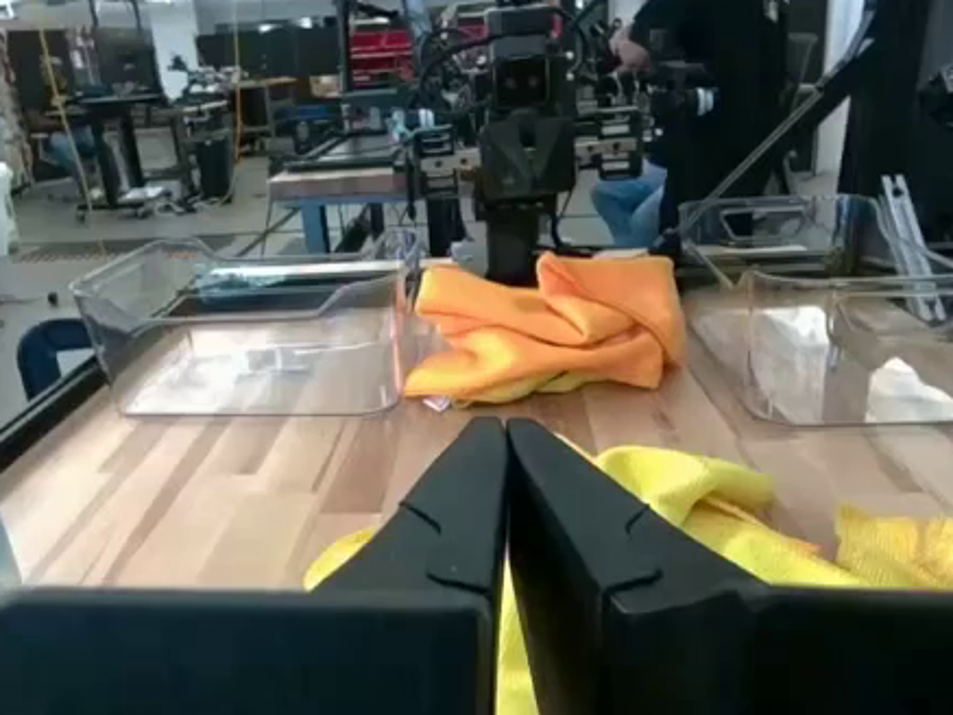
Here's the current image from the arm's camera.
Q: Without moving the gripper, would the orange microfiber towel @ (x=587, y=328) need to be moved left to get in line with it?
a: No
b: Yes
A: b
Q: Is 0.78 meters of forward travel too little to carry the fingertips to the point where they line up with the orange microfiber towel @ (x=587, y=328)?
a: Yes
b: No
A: b
